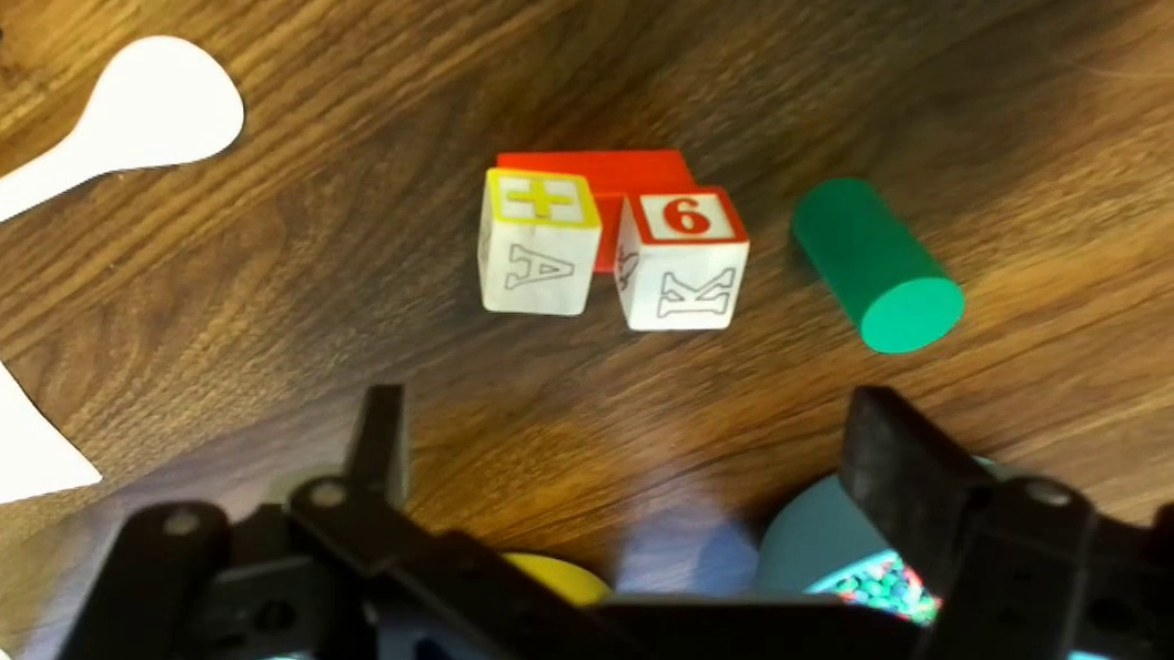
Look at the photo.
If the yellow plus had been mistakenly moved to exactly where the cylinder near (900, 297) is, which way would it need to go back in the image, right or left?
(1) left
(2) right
(1)
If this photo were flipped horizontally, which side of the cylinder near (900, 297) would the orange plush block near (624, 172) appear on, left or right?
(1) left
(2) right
(2)
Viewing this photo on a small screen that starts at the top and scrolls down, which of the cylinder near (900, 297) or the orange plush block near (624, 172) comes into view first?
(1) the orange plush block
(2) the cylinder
(1)
